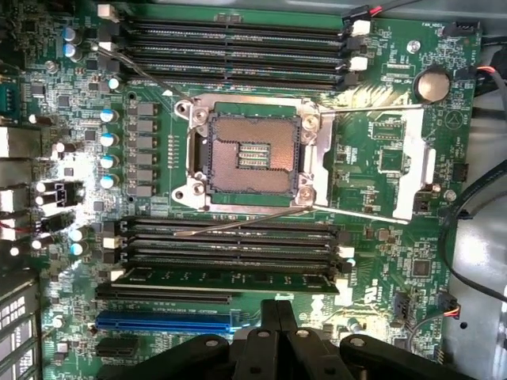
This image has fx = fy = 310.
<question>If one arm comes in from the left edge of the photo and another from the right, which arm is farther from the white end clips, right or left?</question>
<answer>left</answer>
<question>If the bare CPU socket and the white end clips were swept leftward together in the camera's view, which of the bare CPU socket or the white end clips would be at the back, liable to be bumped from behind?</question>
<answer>the white end clips</answer>
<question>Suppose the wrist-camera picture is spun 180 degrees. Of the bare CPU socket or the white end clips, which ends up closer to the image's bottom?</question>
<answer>the bare CPU socket</answer>
